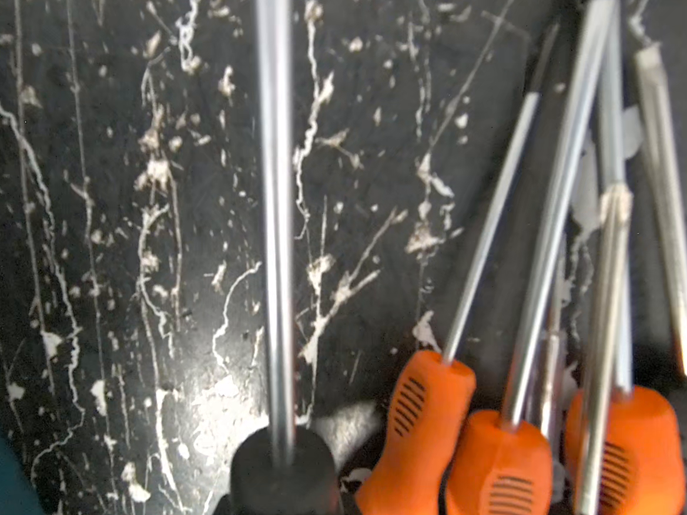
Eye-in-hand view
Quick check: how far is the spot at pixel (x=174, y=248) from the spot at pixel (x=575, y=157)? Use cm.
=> 9.6 centimetres.
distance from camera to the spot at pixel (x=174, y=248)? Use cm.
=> 10.1 centimetres.
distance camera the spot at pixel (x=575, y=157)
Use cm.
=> 9.3 centimetres.
